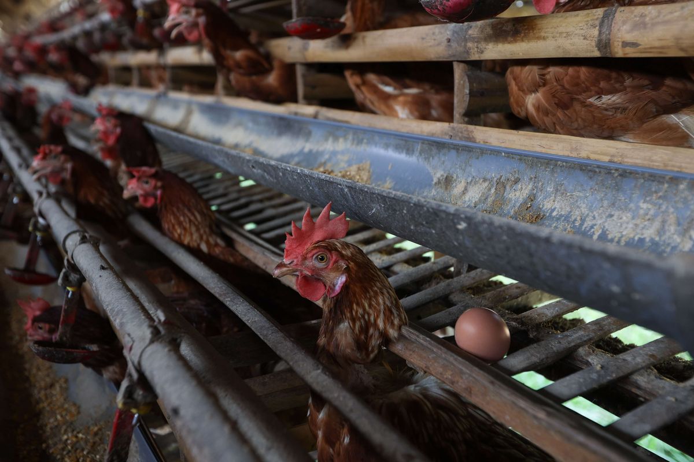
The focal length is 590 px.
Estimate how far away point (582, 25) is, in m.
0.49
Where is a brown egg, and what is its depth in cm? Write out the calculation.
Position in the image: (482, 334)
Endpoints: (460, 316), (506, 351)
Size in pixels = √((506 - 460)² + (351 - 316)²) = 58 px
Real size ≈ 4.7 cm
Depth = focal length × real size / size in pixels = 590 × 4.7 / 58 = 47.8 cm
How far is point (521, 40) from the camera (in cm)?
53.9
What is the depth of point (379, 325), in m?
0.48
